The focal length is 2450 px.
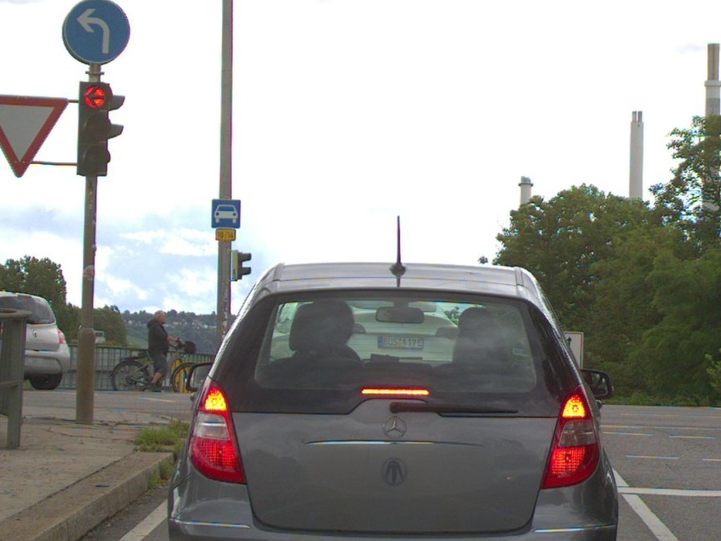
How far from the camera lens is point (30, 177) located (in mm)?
22108

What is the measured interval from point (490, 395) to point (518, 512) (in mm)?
457

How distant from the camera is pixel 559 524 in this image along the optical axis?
29.6 ft

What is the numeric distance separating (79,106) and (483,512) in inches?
551

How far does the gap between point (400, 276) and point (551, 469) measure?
3.35ft

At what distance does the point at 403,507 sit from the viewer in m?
9.02

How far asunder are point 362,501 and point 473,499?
42 centimetres

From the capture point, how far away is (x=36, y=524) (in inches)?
507

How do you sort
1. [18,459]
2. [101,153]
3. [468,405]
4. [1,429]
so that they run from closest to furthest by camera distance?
[468,405] < [18,459] < [1,429] < [101,153]

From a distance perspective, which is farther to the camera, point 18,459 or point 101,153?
point 101,153

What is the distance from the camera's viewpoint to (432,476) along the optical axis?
358 inches

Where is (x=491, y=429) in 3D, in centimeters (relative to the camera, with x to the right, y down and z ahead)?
(48, 58, 900)

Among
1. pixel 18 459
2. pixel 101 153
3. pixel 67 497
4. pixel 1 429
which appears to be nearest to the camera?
pixel 67 497

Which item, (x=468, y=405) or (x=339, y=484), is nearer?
(x=339, y=484)

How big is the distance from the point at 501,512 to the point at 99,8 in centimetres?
1418

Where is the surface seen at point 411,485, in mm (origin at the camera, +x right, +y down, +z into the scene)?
(190, 792, 9084)

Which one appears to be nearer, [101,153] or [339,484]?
[339,484]

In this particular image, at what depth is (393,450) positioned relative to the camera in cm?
903

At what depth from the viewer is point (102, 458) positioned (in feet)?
58.6

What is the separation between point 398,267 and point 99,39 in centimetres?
1323

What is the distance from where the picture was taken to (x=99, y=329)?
36.5 m

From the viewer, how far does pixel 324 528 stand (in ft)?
29.5

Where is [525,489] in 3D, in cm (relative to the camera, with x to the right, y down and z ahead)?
(61, 80, 904)
